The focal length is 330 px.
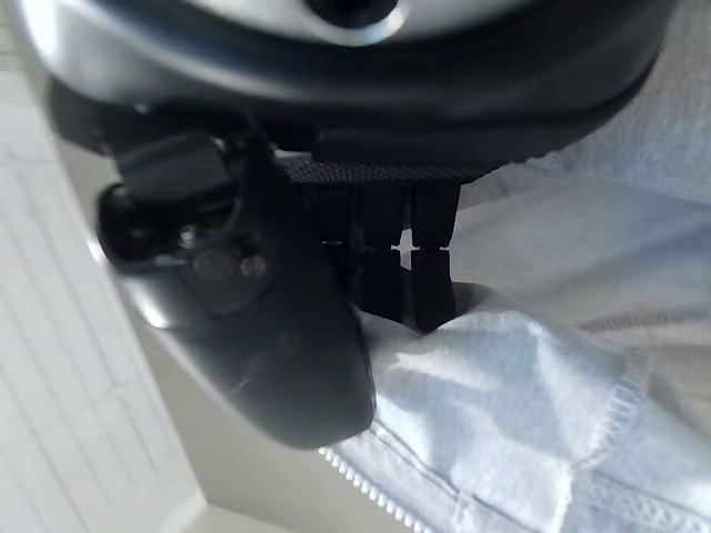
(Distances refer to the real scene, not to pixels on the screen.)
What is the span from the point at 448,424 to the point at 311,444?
34 mm

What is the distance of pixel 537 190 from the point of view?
21.1cm

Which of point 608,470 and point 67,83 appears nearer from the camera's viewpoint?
point 67,83

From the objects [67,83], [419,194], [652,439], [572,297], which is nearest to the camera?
[67,83]

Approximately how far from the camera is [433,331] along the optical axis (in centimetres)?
9.7

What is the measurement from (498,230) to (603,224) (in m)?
0.056

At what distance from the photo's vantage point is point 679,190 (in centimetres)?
17.4

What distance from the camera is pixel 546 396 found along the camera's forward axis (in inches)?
3.14

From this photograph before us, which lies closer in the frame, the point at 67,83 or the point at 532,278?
the point at 67,83

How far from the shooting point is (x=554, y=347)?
8.3cm

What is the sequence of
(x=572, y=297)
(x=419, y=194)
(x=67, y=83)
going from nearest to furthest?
(x=67, y=83), (x=419, y=194), (x=572, y=297)

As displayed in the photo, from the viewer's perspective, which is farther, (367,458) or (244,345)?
(367,458)

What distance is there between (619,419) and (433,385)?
0.131 feet

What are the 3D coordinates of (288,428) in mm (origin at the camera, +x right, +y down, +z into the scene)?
(-14, 32, 72)

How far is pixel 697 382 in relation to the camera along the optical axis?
175 mm

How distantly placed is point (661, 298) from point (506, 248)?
0.081 m

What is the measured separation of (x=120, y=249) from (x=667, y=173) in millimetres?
237

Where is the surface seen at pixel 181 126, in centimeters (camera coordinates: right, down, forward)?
(-2.6, -2.3, 5.0)

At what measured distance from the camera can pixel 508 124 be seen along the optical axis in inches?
2.12

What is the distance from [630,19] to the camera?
1.75 inches

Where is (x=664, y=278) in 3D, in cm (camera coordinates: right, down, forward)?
(16.4, 0.0, 17.7)

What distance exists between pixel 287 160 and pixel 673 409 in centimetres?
10.1

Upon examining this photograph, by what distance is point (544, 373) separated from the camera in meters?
0.081
